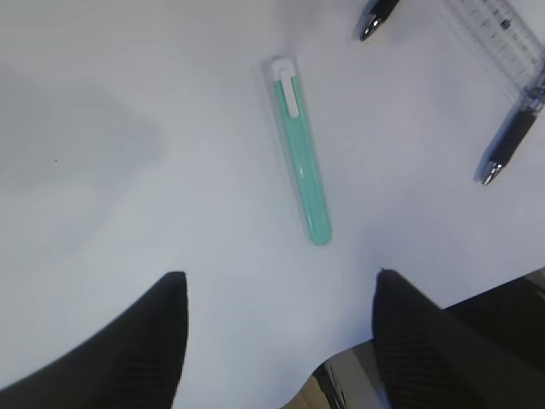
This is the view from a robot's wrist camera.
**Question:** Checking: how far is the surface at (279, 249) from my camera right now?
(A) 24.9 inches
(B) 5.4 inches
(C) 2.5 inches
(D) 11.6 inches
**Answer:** (D)

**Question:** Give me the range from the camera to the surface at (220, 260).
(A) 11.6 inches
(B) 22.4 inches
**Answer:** (A)

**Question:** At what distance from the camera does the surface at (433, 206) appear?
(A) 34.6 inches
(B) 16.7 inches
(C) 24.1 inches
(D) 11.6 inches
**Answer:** (D)

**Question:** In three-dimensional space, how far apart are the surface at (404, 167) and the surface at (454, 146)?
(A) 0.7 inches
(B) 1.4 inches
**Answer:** (B)

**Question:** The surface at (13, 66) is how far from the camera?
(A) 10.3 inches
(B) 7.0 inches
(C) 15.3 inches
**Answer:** (A)

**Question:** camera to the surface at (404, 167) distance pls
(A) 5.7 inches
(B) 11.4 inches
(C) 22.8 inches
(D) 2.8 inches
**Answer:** (B)

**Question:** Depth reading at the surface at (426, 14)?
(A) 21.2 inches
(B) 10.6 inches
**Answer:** (B)

